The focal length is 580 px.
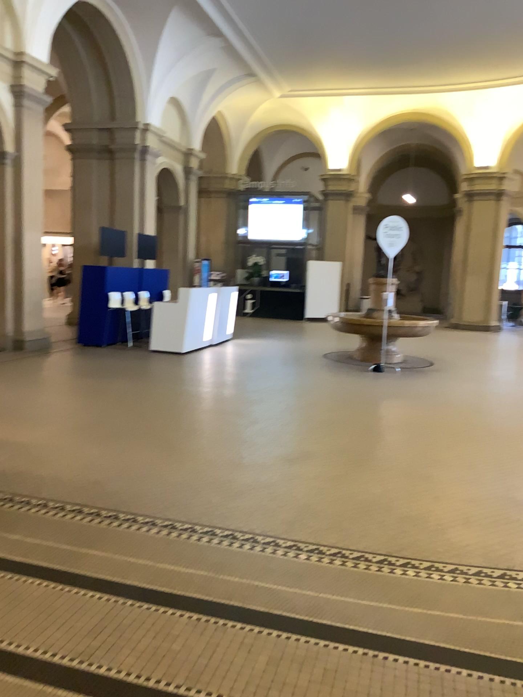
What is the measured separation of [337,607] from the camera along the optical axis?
2.66 meters

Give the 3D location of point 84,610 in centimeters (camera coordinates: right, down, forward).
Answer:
(-77, 118, 254)

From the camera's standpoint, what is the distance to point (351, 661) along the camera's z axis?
7.54 feet

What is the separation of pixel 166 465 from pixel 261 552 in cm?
146

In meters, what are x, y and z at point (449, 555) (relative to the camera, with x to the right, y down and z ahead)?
(1.04, 1.18, 3.20)

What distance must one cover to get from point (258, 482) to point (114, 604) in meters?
1.73

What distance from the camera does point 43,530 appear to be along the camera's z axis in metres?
3.27

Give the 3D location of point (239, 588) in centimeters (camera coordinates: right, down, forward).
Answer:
(-10, 118, 278)

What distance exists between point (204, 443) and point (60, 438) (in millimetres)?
1188

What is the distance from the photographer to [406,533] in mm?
3459

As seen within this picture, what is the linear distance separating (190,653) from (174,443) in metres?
2.66

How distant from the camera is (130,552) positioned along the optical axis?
3072mm

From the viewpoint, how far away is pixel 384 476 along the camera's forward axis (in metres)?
4.39

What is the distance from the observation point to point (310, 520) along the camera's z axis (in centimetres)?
361

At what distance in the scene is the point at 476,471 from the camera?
459 centimetres

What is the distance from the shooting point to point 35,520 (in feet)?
11.1
